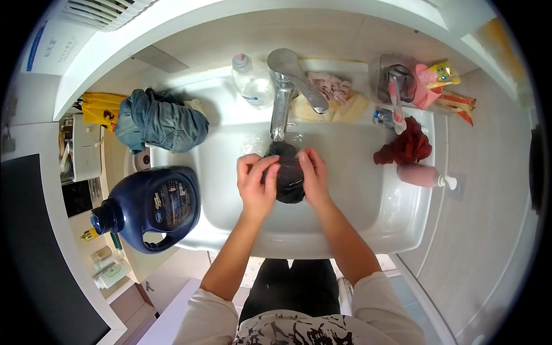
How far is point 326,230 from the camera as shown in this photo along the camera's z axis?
37.8 centimetres

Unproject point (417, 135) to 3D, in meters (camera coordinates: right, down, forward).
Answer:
(0.332, -0.076, 0.297)

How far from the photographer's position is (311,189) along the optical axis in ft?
1.155

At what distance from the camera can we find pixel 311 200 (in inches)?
14.47

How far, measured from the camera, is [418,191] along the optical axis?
0.359 meters

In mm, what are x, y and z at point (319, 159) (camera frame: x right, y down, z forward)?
(100, -20, 363)

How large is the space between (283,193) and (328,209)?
0.373 feet

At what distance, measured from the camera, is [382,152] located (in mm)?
378

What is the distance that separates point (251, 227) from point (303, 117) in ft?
0.840

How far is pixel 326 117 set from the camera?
0.367 meters

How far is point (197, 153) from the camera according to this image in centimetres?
45.9

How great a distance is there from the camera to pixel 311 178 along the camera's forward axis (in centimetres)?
34.3

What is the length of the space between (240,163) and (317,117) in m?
0.189

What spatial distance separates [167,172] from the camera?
36.2 cm

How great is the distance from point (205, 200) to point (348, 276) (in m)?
0.433

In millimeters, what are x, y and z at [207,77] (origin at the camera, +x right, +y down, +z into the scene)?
(-151, -219, 366)
